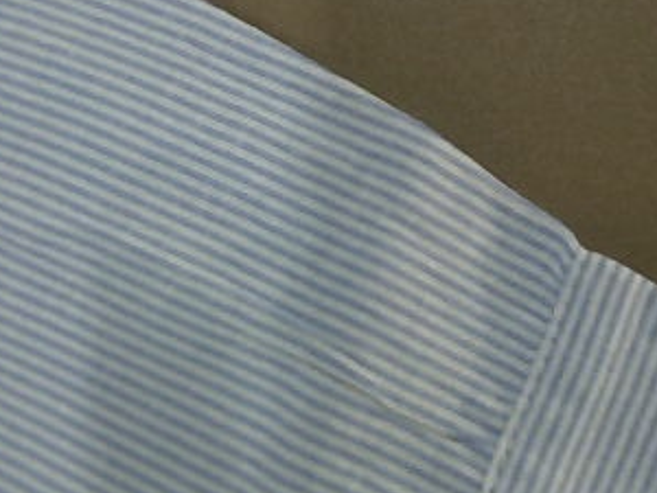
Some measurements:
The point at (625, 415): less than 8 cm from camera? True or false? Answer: False
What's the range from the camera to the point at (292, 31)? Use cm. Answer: 18.3 cm
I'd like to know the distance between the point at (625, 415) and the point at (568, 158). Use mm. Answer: 45 mm
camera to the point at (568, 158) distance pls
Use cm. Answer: 17.3 cm
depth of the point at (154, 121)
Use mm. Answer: 185 mm
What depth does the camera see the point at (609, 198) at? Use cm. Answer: 17.1 cm
